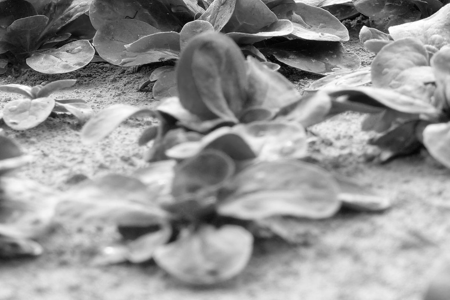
Looking at this photo, what's the depth of the broad leaf at (282, 192)? Answer: 0.405 m
Let me know the depth of the rosette of leaves at (210, 209). Answer: 0.413 m
Is the surface at (22, 204) less than 0.9 m out from the lens? Return a boolean. Answer: true
Depth reading at the surface at (101, 209)? Answer: 0.408 m
Measure the straight-line distance from the surface at (22, 204) to the rosette of leaves at (210, 209). Answer: 0.080 m
What's the camera depth reading for the surface at (416, 228)? Answer: 0.417 m
